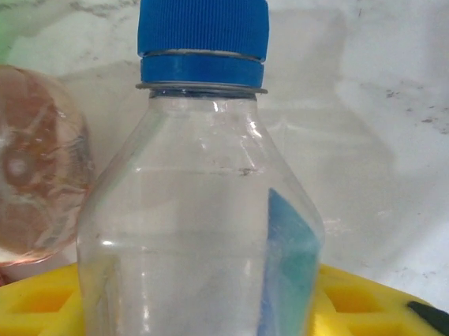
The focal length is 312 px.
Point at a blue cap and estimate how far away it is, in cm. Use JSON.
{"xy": [204, 15], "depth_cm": 6.3}
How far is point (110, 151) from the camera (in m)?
0.125
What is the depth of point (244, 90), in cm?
7.0
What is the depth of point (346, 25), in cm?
10.5
